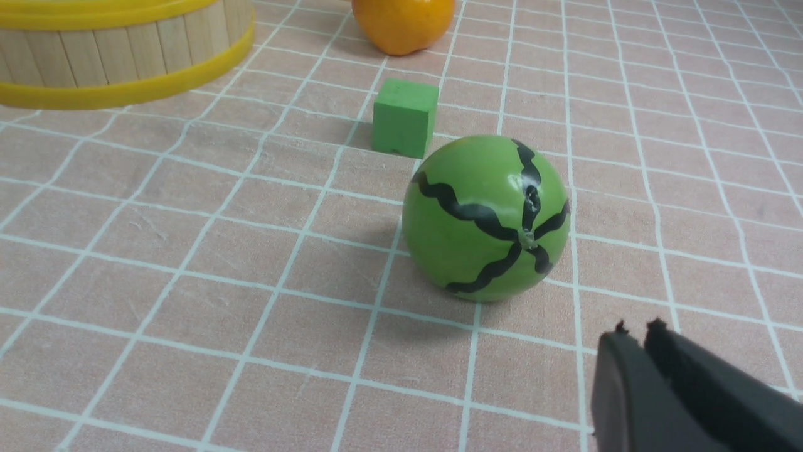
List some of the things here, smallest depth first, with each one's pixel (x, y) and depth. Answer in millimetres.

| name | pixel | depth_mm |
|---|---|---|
| green toy watermelon | [485, 218] | 227 |
| yellow wooden basket | [55, 54] | 336 |
| green cube block | [404, 114] | 342 |

